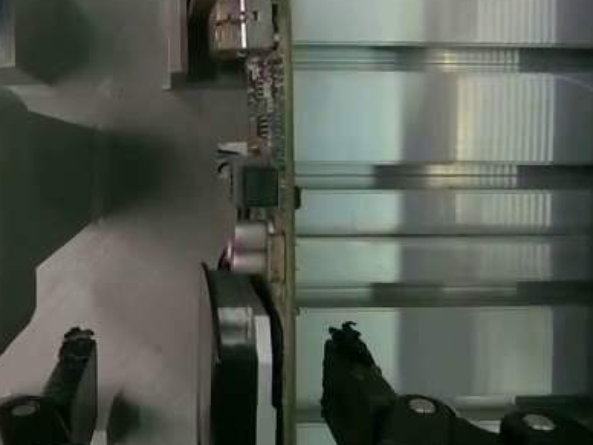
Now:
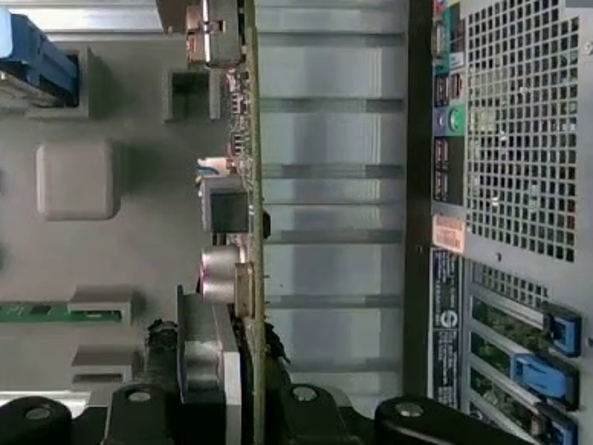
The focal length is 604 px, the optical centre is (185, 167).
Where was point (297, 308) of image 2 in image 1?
hidden
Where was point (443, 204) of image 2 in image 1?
out of view
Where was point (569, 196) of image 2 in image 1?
out of view
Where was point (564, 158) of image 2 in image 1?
out of view
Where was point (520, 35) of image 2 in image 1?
out of view
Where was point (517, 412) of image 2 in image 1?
out of view
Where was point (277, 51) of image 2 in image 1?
out of view
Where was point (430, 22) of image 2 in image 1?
out of view
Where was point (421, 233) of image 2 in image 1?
out of view
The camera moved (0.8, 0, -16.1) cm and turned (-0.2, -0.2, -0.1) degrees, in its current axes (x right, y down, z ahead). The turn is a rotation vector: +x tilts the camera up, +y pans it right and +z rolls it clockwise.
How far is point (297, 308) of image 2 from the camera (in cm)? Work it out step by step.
In image 1: hidden, so can't triangulate
Depth ~ 36.5 cm
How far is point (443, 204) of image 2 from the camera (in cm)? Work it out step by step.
In image 1: out of view, so can't triangulate
Depth ~ 33.1 cm
